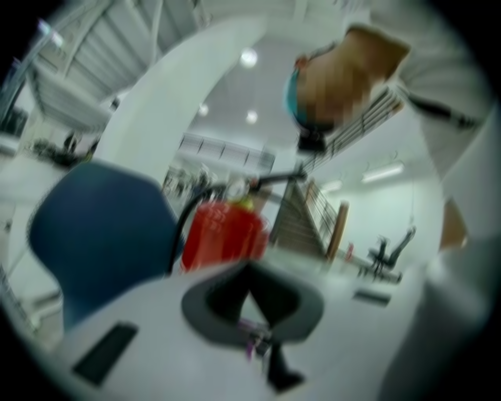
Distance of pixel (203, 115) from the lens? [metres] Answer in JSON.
{"value_m": 5.85}

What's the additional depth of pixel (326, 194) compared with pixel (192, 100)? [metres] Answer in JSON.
{"value_m": 3.81}

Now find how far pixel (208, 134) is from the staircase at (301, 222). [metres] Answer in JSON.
{"value_m": 6.75}

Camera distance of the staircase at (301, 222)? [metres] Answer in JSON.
{"value_m": 2.90}

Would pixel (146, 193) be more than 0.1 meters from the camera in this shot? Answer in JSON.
{"value": true}

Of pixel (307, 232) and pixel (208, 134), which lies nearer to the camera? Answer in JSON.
{"value": "pixel (307, 232)"}

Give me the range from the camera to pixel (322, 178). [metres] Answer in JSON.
{"value_m": 3.71}

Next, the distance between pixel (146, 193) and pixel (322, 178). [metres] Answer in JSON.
{"value_m": 4.52}

